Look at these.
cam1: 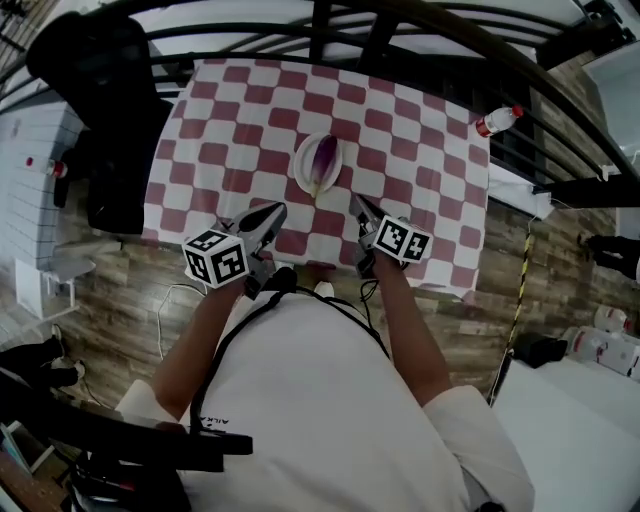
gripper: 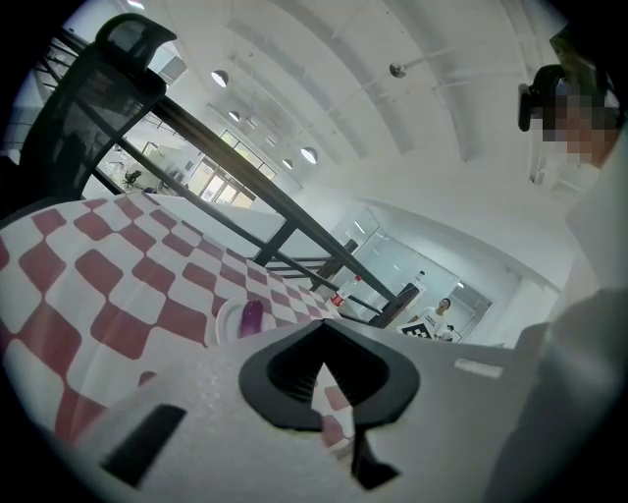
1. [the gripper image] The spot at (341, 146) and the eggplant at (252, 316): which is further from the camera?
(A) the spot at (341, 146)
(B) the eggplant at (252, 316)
A
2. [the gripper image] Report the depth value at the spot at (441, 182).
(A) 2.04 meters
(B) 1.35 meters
A
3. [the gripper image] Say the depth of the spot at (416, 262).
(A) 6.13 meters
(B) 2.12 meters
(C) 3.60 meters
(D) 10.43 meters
C
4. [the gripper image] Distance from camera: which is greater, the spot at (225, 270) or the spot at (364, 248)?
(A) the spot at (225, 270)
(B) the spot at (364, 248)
B
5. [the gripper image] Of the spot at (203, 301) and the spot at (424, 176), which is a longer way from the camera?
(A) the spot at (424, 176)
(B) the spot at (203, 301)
A
